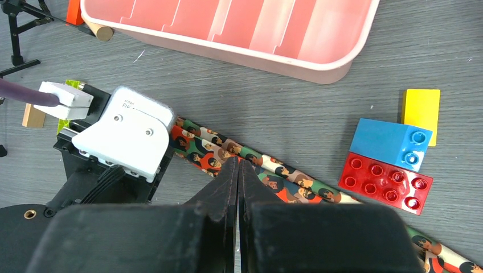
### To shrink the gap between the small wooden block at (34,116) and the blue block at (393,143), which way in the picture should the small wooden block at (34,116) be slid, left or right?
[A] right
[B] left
[A]

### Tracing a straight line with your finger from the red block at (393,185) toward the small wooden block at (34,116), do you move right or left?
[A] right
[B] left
[B]

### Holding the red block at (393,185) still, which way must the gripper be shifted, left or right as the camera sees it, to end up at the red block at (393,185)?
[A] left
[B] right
[B]

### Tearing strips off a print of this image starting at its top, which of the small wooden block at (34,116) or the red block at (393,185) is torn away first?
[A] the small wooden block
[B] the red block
[A]

